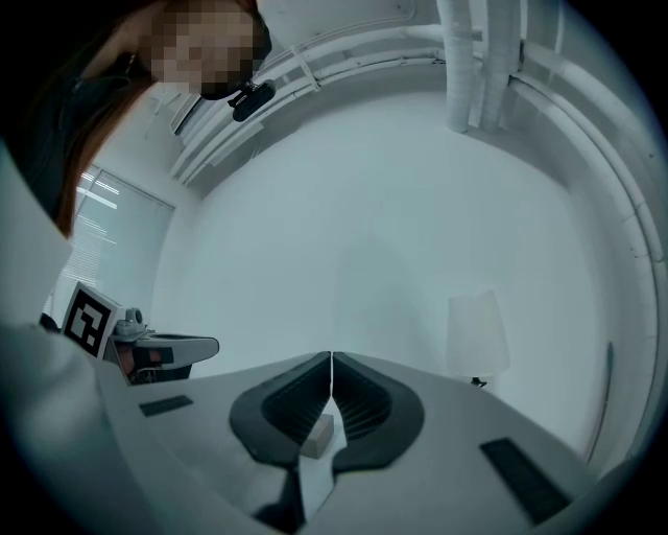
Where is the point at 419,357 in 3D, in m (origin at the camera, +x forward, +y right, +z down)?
(0.407, 0.257, 0.267)

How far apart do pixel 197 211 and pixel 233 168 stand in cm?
69.8

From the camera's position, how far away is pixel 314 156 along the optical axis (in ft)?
2.776

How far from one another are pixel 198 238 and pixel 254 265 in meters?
1.048

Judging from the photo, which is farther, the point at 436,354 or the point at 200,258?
the point at 200,258

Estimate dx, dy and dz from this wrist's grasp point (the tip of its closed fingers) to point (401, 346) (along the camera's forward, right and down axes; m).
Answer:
(0.331, 0.214, 0.184)

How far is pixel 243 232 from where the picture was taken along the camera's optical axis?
911 millimetres

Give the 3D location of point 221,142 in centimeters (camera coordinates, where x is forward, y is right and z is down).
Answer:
(105.4, -106.0, -119.8)

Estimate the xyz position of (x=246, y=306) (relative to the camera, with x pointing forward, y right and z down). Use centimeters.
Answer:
(73.4, -44.6, 19.0)

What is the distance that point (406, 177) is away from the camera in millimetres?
577

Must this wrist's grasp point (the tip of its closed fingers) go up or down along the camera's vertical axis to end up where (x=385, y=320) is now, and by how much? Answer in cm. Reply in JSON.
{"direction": "down", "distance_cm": 11.0}

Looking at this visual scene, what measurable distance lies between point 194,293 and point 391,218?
1.487 m

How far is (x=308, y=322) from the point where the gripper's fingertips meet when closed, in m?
0.505

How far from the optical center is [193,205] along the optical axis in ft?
4.916

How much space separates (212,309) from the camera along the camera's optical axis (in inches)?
34.05

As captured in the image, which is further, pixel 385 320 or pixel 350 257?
pixel 350 257

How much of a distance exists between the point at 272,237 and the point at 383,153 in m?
0.707

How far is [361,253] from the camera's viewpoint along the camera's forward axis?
0.571 meters

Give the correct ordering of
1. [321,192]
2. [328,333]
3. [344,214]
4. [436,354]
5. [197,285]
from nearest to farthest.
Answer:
[436,354] < [328,333] < [344,214] < [321,192] < [197,285]

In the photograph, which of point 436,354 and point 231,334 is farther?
point 231,334

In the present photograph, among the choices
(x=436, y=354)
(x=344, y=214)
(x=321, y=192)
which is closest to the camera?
(x=436, y=354)

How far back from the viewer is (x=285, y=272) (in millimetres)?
687

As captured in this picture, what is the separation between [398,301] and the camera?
479 millimetres

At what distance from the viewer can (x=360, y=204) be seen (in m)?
0.628

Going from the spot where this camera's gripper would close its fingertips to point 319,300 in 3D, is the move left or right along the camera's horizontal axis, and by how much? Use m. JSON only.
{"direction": "left", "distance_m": 0.047}

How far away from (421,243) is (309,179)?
0.671 m

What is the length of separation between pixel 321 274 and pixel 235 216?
0.892 metres
